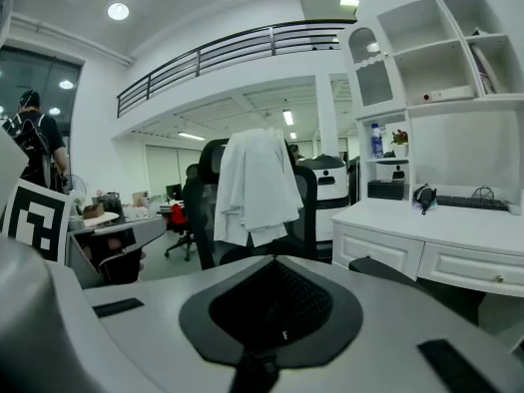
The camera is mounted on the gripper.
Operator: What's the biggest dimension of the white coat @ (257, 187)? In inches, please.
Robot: 16.7 in
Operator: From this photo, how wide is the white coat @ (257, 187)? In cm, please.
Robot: 27.0 cm
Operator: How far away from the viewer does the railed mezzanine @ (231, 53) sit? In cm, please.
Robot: 226.4 cm
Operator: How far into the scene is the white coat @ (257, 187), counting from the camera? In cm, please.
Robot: 47.9 cm
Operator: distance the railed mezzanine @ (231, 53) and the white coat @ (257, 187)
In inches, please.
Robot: 123.8 in
